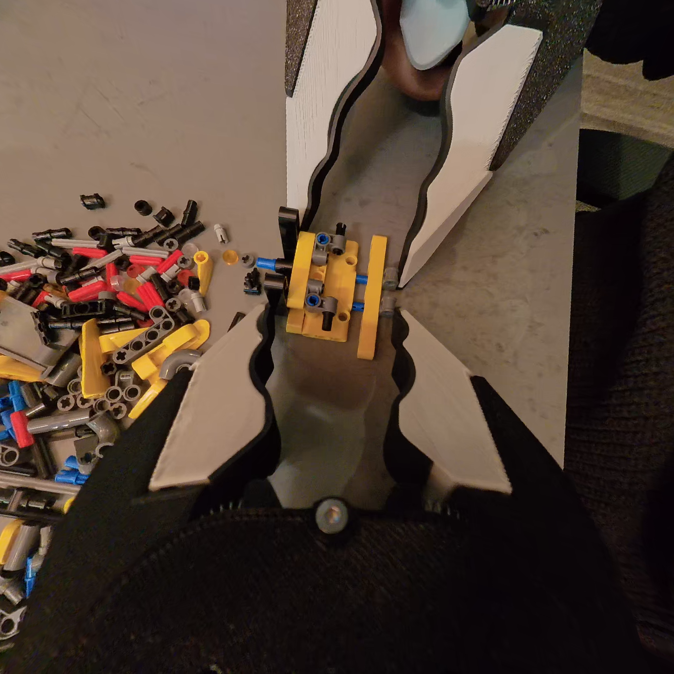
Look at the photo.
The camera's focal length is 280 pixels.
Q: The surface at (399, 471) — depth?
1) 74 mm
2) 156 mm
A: 1
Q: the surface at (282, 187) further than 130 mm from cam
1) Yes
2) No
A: 1
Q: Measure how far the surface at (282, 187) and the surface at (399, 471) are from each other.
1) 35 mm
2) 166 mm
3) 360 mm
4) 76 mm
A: 2
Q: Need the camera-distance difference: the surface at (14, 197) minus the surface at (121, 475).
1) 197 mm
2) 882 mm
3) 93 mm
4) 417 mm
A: 3
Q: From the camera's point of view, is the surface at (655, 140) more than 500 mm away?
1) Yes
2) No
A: 1
